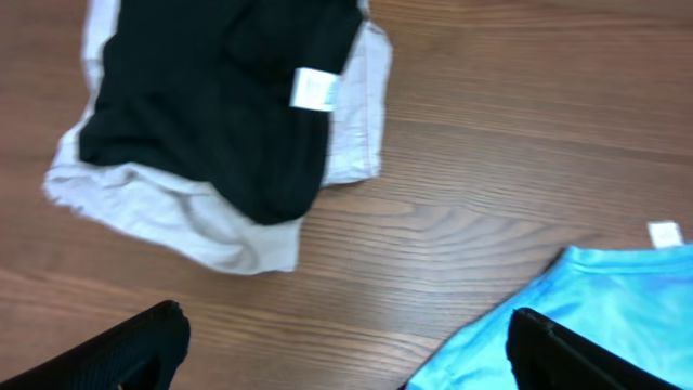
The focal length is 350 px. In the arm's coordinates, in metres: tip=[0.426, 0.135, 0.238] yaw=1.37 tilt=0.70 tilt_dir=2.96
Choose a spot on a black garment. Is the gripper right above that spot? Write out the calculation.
Black garment: at (196, 118)
Spot straight below the gripper: (348, 294)
Gap right in the picture ≈ -0.111 m
Gap up in the picture ≈ 0.124 m
Picture right, in the arm's axes = (cos(yaw), sin(yaw)) = (cos(1.37), sin(1.37)) = (0.199, 0.980)
Picture up, in the arm's axes = (-sin(yaw), cos(yaw)) = (-0.980, 0.199)
Move = gap right × picture right + gap up × picture up = -0.111 × (0.199, 0.980) + 0.124 × (-0.980, 0.199) = (-0.144, -0.084) m
Goal = tip + move = (0.426, 0.135) + (-0.144, -0.084) = (0.282, 0.051) m
Distance to move = √((-0.144)² + (-0.084)²) = 0.167 m
Lined up (within 0.02 m)? 0.167 ≥ 0.02, so no
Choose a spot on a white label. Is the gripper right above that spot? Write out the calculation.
White label: at (316, 82)
Spot straight below the gripper: (348, 294)
Gap right in the picture ≈ -0.022 m
Gap up in the picture ≈ 0.143 m
Picture right, in the arm's axes = (cos(yaw), sin(yaw)) = (cos(1.37), sin(1.37)) = (0.199, 0.980)
Picture up, in the arm's axes = (-sin(yaw), cos(yaw)) = (-0.980, 0.199)
Move = gap right × picture right + gap up × picture up = -0.022 × (0.199, 0.980) + 0.143 × (-0.980, 0.199) = (-0.145, 0.007) m
Goal = tip + move = (0.426, 0.135) + (-0.145, 0.007) = (0.281, 0.142) m
Distance to move = √((-0.145)² + 0.007²) = 0.145 m
Lined up (within 0.02 m)? 0.145 ≥ 0.02, so no
